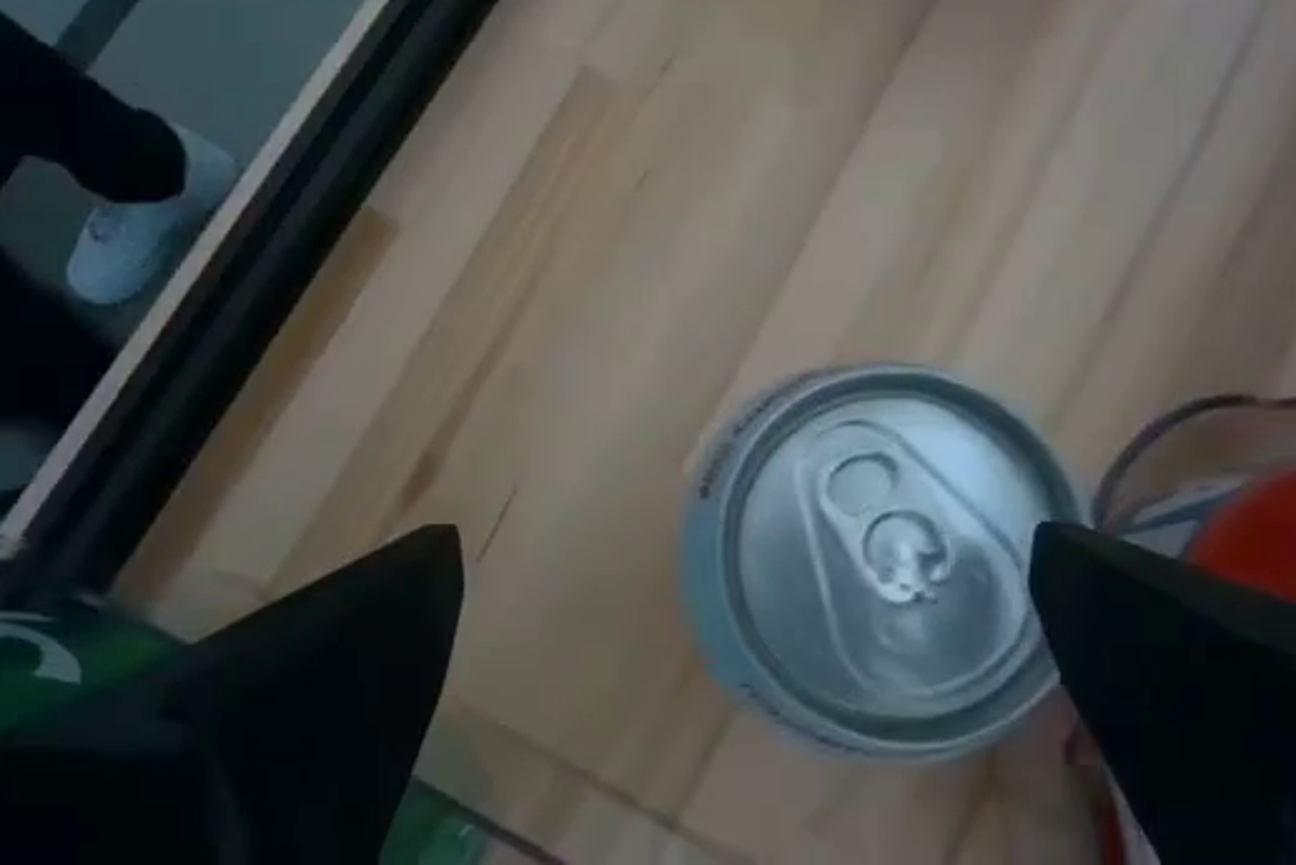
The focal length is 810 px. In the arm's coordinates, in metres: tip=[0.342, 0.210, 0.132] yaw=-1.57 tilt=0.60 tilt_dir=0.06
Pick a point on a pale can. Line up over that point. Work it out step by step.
Pale can: pixel (883, 560)
Spot straight below the gripper: (736, 568)
Error right in the image: about 0.022 m
Error up in the image: about 0.001 m
Image right, in the arm's axes = (cos(yaw), sin(yaw)) = (cos(-1.57), sin(-1.57)) = (0.001, -1.000)
Image up, in the arm's axes = (-sin(yaw), cos(yaw)) = (1.000, 0.001)
Move = error right * image right + error up * image up = 0.022 * (0.001, -1.000) + 0.001 * (1.000, 0.001) = (0.001, -0.022) m
New position = tip + move = (0.342, 0.210) + (0.001, -0.022) = (0.343, 0.188) m
Distance to move = sqrt(0.001^2 + (-0.022)^2) = 0.022 m
Lined up already (within 0.02 m)? 0.022 >= 0.02, so no
